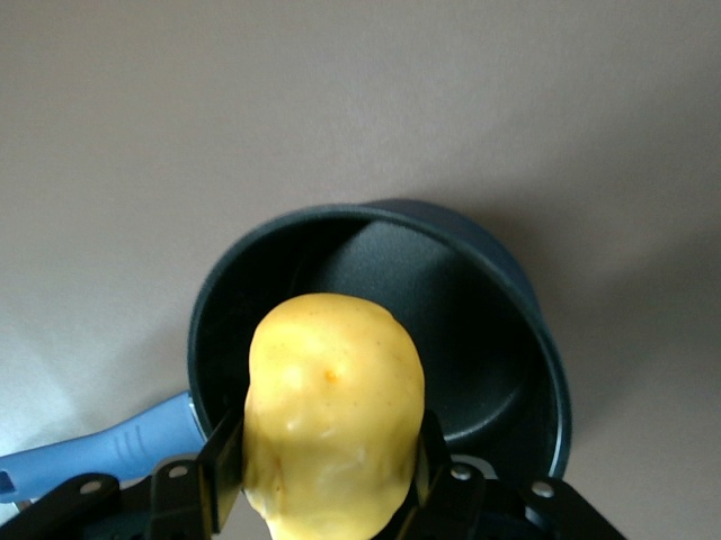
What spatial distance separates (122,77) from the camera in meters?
0.284

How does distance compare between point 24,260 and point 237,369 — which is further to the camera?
point 24,260

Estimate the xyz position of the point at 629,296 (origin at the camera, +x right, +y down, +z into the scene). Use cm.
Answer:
(13.4, 1.2, 21.7)

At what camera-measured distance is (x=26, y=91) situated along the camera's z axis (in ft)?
1.029

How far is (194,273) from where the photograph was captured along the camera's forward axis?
0.304 metres

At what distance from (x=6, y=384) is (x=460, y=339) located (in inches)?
16.90

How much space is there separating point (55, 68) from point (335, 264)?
9.57 inches

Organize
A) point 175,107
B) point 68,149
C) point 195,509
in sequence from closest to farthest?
point 195,509 < point 175,107 < point 68,149

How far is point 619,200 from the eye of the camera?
0.209 meters

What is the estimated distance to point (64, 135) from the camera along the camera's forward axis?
312mm

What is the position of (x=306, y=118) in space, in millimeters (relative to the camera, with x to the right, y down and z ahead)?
(-32, -88, 250)

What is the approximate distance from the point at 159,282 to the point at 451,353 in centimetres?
21.3

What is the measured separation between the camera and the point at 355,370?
137 millimetres

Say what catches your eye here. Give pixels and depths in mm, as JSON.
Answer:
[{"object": "potato", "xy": [334, 411], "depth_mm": 133}, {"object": "blue handle", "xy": [101, 456], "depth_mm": 234}]

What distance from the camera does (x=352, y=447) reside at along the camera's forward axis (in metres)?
0.132

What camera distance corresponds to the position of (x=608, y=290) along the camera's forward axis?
22.0 centimetres

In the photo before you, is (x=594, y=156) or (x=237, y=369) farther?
(x=237, y=369)

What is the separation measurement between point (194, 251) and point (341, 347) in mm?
197
